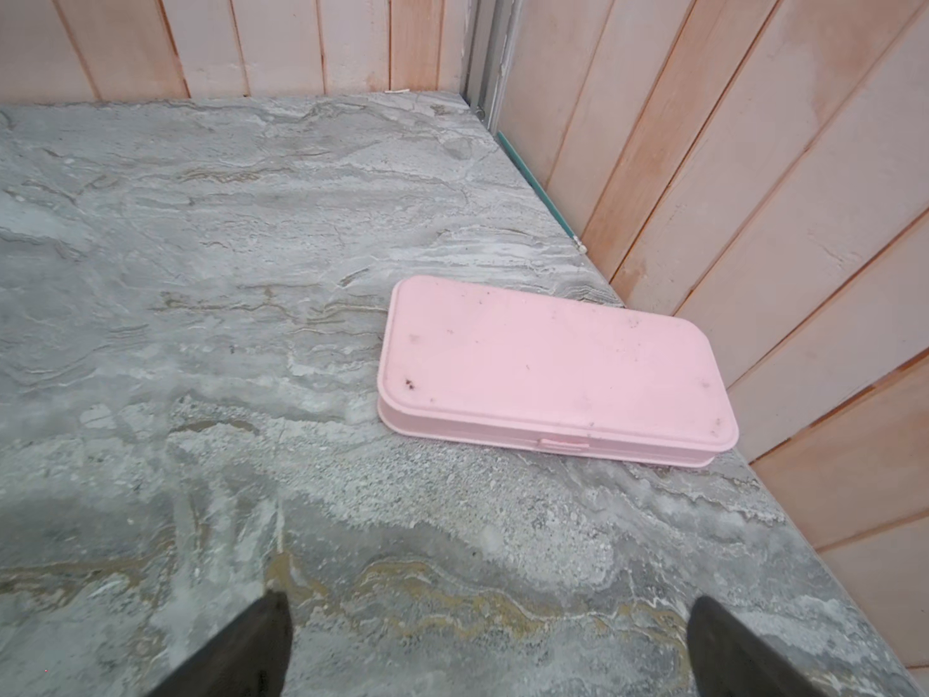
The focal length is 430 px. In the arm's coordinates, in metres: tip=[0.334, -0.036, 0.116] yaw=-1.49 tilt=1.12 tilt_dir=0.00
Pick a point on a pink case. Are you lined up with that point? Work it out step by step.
Pink case: pixel (556, 368)
Spot straight below the gripper: (446, 667)
Gap right in the picture ≈ 0.051 m
Gap up in the picture ≈ 0.132 m
Picture right, in the arm's axes = (cos(yaw), sin(yaw)) = (cos(-1.49), sin(-1.49)) = (0.081, -0.997)
Picture up, in the arm's axes = (-sin(yaw), cos(yaw)) = (0.997, 0.081)
Move = gap right × picture right + gap up × picture up = 0.051 × (0.081, -0.997) + 0.132 × (0.997, 0.081) = (0.136, -0.040) m
New position = tip + move = (0.334, -0.036) + (0.136, -0.040) = (0.470, -0.076) m
Distance to move = √(0.136² + (-0.040)²) = 0.142 m
Lined up (within 0.02 m)? 0.142 ≥ 0.02, so no
